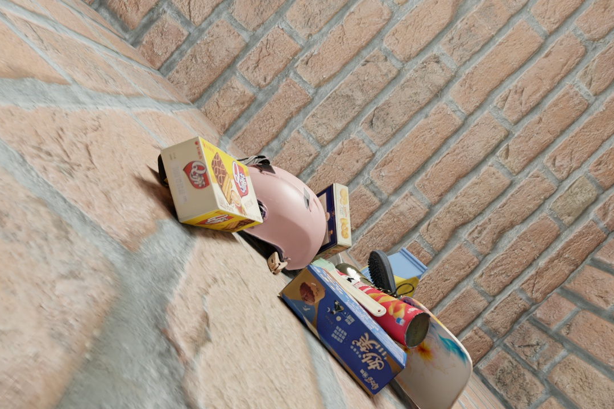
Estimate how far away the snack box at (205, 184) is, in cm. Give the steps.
Edges: (197, 136), (229, 232)
Actual size parallel to the image plane ≈ 15.5 cm
Apparent size = √((229 − 197)² + (232 − 136)²) = 101 px
Focal length ≈ 520 px
Depth = focal length × actual size / apparent size = 520 × 15.5 / 101 = 79.8 cm
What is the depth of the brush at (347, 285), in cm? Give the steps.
Edges: (316, 260), (383, 315)
Actual size parallel to the image plane ≈ 16.1 cm
Apparent size = √((383 − 316)² + (315 − 260)²) = 87 px
Depth = focal length × actual size / apparent size = 520 × 16.1 / 87 = 96.2 cm
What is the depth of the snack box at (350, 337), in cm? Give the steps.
Edges: (296, 275), (392, 379)
Actual size parallel to the image plane ≈ 22.7 cm
Apparent size = √((392 − 296)² + (379 − 275)²) = 142 px
Depth = focal length × actual size / apparent size = 520 × 22.7 / 142 = 83.1 cm
